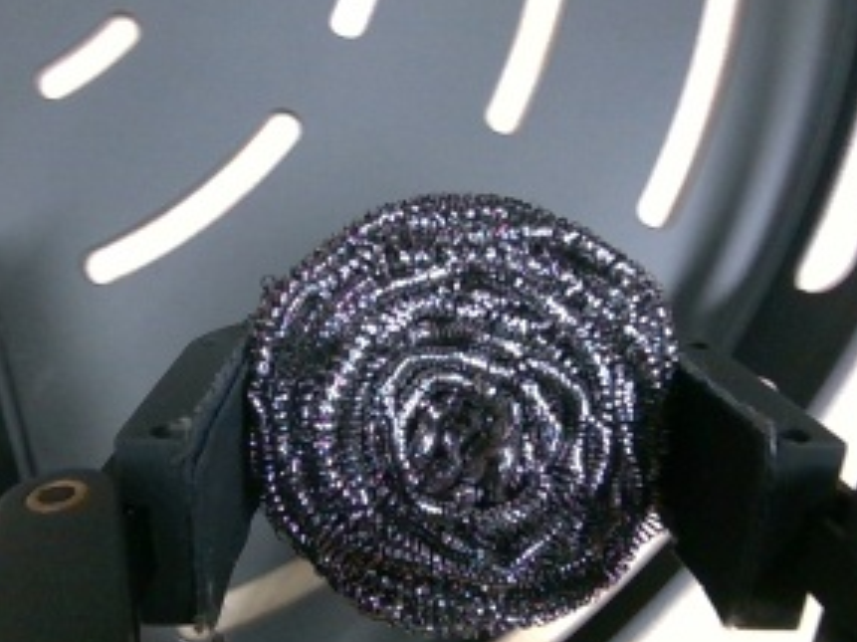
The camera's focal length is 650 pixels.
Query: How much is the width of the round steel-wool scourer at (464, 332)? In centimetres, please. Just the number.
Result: 5.2
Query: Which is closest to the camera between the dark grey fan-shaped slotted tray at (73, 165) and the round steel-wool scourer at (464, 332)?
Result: round steel-wool scourer
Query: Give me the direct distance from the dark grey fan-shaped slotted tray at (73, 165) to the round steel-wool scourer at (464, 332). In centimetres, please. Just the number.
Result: 10.8
